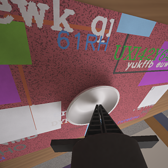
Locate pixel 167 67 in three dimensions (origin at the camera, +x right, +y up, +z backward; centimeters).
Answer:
(15.3, 3.0, -16.7)

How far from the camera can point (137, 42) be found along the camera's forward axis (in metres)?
0.11

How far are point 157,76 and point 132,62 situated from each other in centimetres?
8.6

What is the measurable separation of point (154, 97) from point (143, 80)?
0.333 feet

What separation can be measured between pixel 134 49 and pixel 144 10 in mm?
40

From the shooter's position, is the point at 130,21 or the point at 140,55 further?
the point at 140,55

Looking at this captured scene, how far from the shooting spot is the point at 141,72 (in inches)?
5.89

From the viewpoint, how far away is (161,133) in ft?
4.08

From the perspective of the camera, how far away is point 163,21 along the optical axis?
10.5 cm

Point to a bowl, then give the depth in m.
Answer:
(89,102), 0.146 m

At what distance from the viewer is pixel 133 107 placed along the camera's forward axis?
0.729ft

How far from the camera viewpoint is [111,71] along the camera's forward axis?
12.6 centimetres

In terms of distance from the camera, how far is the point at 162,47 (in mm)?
130

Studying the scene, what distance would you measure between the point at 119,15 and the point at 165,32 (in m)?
0.07

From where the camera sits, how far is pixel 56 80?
10.8 centimetres

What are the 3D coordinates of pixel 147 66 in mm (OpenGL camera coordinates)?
(99, 28, -145)
